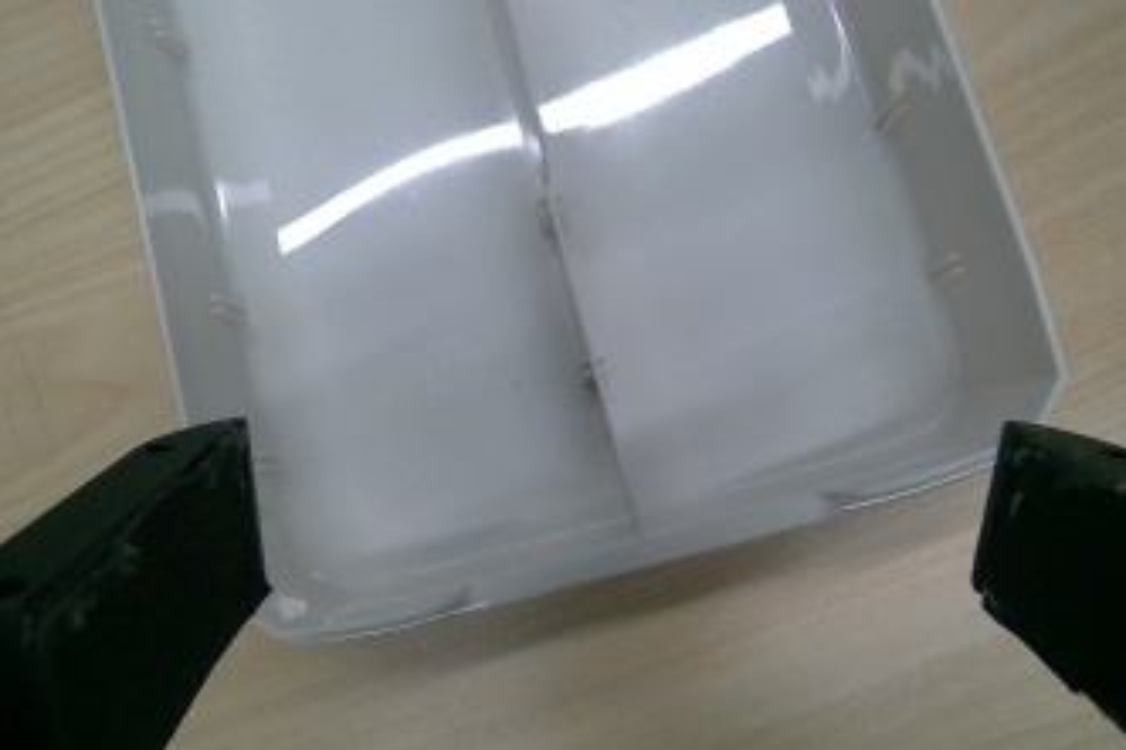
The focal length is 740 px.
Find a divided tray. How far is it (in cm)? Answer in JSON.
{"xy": [391, 307], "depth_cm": 17.9}
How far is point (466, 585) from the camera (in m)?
0.17
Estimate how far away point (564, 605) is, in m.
0.17
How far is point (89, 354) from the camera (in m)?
0.19
